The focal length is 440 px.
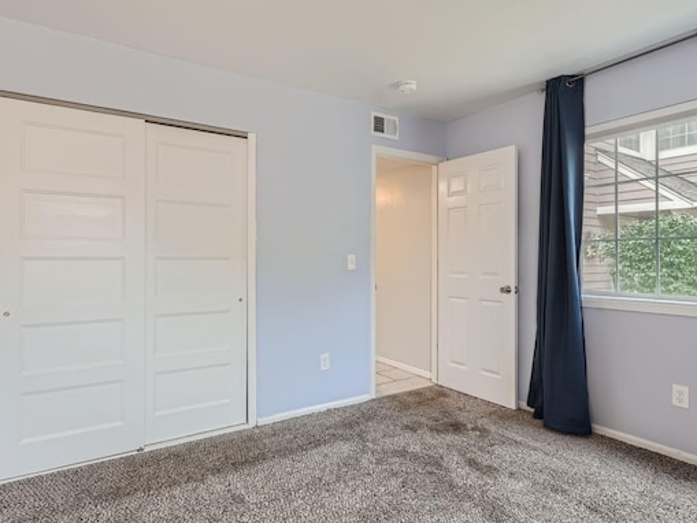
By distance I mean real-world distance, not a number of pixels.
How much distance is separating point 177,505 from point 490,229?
2798 millimetres

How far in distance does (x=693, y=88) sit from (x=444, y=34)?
143 cm

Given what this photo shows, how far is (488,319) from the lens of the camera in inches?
140

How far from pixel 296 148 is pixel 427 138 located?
135 cm

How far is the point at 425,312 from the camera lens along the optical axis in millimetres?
4223

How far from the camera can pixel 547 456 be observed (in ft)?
8.51

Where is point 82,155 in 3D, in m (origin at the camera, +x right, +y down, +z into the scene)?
(-1.48, -0.59, 2.37)

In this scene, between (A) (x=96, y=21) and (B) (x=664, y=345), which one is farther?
(B) (x=664, y=345)

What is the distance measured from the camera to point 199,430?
2.80 metres

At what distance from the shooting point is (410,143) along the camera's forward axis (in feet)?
12.4

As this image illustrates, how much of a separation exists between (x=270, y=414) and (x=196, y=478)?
2.72ft

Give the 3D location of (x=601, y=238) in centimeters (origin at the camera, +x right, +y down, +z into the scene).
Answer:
(172, -16, 308)

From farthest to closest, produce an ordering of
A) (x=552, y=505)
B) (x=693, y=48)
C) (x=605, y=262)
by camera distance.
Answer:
(x=605, y=262)
(x=693, y=48)
(x=552, y=505)

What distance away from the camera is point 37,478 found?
222cm

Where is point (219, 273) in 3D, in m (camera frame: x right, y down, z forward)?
(-0.86, 0.08, 2.87)

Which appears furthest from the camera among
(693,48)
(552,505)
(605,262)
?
(605,262)

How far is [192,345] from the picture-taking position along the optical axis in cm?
278

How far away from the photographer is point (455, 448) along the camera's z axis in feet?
8.77

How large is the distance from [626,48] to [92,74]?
309cm

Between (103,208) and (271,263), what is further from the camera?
(271,263)

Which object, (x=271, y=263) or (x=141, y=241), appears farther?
(x=271, y=263)

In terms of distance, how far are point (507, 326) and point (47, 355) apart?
304cm

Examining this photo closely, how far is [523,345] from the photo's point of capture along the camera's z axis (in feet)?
11.3
